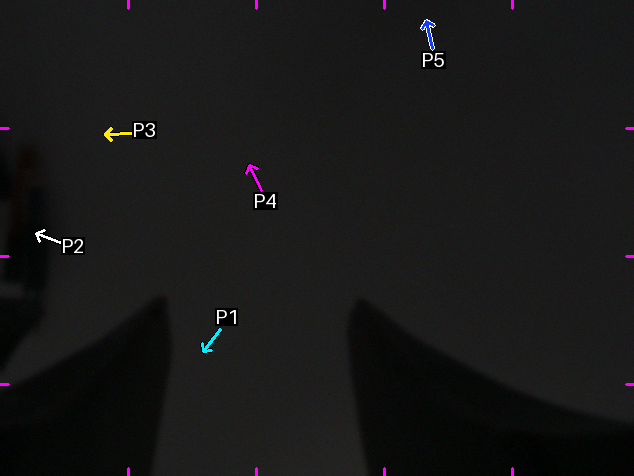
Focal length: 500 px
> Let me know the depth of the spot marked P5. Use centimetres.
23.8cm
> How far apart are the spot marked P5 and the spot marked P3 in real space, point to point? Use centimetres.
20.2cm
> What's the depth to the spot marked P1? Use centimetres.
30.3cm
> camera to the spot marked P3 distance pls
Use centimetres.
31.0cm
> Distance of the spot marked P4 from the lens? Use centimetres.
27.7cm
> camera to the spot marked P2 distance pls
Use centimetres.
32.6cm
